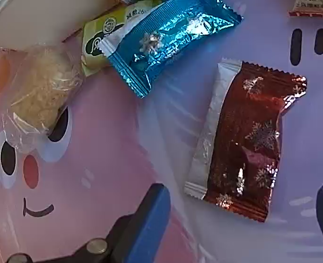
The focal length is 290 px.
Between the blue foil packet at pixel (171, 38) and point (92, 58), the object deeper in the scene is point (92, 58).
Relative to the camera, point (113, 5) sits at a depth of 22 cm.
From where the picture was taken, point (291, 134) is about 15 cm away.
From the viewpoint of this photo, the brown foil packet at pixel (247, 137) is 14 cm away.
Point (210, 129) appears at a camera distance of 15 cm.
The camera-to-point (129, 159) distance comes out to 20 cm.
